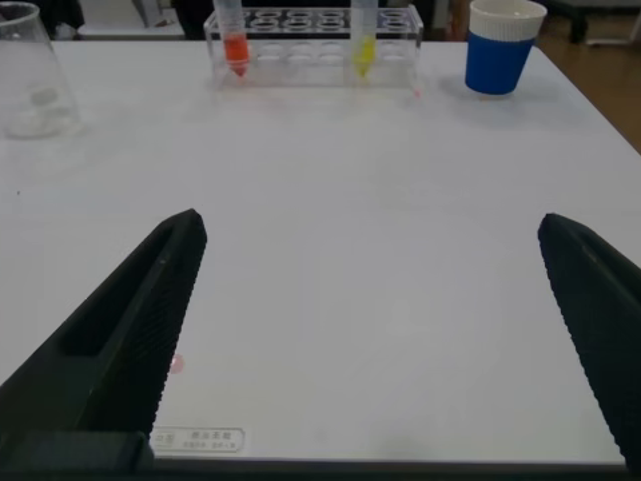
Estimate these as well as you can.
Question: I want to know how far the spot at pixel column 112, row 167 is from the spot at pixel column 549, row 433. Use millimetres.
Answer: 399

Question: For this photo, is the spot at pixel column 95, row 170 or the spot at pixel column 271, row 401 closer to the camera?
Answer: spot at pixel column 271, row 401

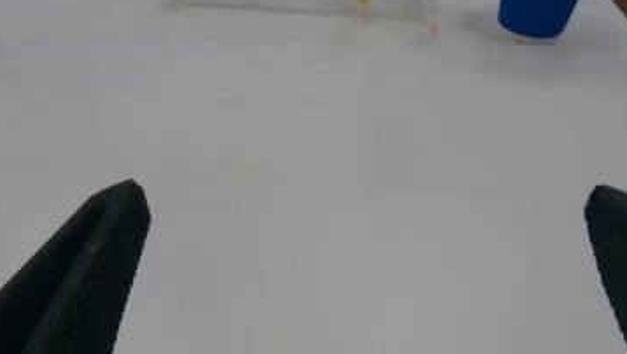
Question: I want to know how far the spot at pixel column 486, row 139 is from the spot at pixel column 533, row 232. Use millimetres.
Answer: 91

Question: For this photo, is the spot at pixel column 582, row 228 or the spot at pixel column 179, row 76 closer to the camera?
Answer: spot at pixel column 582, row 228

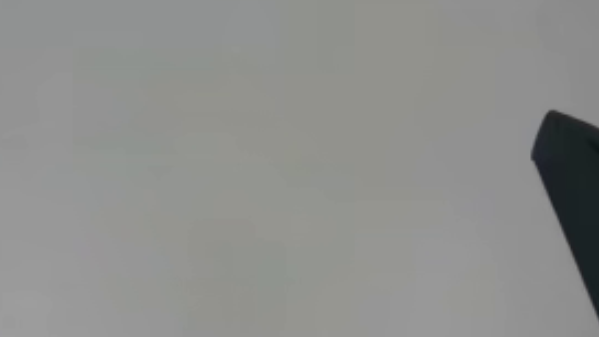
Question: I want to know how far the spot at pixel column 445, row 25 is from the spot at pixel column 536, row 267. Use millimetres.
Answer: 170

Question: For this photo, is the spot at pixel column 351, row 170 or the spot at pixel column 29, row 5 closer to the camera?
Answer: spot at pixel column 351, row 170

